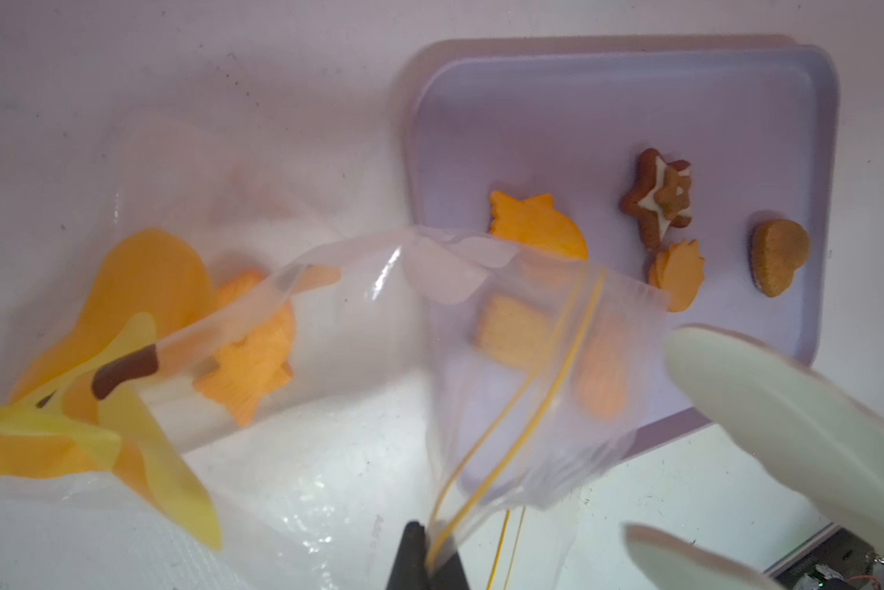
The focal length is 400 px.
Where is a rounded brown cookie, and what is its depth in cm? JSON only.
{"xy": [780, 239], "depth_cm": 27.6}
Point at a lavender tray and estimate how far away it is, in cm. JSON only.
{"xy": [540, 124], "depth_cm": 21.1}
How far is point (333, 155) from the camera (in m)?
0.179
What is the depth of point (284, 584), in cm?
20.6
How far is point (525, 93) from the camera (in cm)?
20.5
